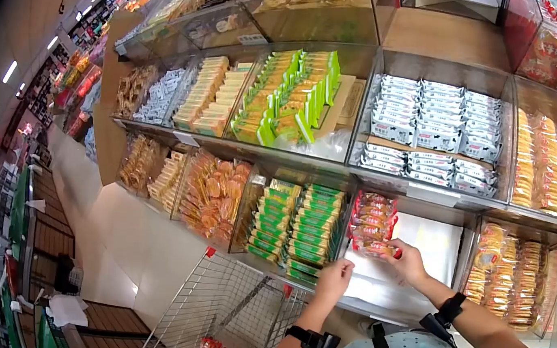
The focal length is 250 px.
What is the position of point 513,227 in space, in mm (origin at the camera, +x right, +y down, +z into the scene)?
(628, 150, 443)

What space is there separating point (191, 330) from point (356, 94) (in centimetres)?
103.9

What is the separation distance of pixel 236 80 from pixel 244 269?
0.740 m

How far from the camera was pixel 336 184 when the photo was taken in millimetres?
670

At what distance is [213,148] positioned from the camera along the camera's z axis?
822 millimetres

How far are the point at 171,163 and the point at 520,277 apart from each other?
51.96 inches

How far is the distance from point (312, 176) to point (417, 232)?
33.0 cm

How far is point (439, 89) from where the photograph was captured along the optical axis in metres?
0.447

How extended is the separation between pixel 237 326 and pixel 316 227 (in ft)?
2.150

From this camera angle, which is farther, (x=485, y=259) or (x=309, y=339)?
(x=485, y=259)

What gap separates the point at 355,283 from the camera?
580mm

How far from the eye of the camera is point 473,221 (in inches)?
17.24

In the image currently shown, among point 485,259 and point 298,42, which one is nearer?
point 485,259

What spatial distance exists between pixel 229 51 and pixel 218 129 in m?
0.320

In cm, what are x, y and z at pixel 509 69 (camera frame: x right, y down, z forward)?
(48.8, -24.6, 33.5)

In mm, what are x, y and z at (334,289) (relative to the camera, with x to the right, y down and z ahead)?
(94, 213, 416)

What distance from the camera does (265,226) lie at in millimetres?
706

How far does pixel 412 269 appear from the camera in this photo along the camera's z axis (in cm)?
40.3

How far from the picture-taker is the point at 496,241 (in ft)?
1.316

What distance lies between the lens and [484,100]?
1.287 feet

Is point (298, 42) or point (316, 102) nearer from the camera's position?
point (316, 102)
